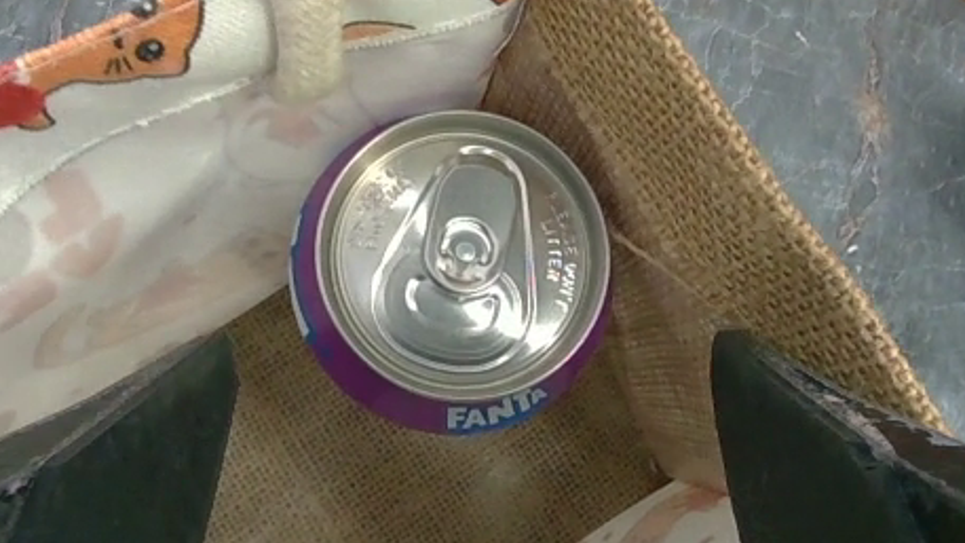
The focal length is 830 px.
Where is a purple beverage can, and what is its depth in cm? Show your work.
Pixel: (452, 244)
Opposite edges: (290, 272), (609, 272)
Apparent size = 609 - 290 = 319 px
True size ≈ 5.8 cm
Distance = focal length × true size / apparent size = 830 × 5.8 / 319 = 15.1 cm
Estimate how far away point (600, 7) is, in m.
0.135
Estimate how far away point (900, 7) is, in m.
0.308
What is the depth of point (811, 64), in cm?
29.9
